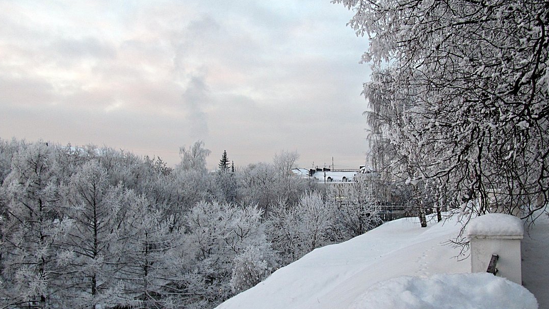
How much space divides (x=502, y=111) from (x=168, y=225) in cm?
2130

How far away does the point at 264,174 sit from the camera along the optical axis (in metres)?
40.4

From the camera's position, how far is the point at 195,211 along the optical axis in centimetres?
2359

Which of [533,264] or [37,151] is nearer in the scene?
[533,264]

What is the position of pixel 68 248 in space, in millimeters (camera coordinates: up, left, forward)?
(-4187, 9204, 17515)

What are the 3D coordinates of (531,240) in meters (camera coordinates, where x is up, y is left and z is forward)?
(-1.38, -4.09, 6.02)

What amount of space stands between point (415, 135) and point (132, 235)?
17.8m

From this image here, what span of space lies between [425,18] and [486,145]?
183cm

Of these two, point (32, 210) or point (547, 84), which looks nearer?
point (547, 84)

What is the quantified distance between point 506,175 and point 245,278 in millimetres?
12667

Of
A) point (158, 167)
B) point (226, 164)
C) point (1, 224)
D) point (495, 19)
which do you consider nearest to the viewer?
point (495, 19)

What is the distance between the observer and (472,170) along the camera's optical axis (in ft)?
16.4

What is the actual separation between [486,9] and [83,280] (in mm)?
18784

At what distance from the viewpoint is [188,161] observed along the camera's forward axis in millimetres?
41313

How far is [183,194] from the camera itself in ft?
103

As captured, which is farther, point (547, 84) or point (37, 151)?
point (37, 151)

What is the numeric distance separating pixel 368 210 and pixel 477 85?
19.6m

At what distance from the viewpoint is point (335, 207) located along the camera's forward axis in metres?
26.2

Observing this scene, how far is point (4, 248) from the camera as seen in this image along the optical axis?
52.1 ft

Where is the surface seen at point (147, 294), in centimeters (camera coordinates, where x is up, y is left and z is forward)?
(-696, 632, 1934)

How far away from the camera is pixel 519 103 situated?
416 cm

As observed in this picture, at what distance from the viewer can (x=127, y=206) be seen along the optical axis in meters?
20.8

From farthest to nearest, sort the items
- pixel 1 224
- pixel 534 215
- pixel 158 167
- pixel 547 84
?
pixel 158 167 → pixel 1 224 → pixel 534 215 → pixel 547 84
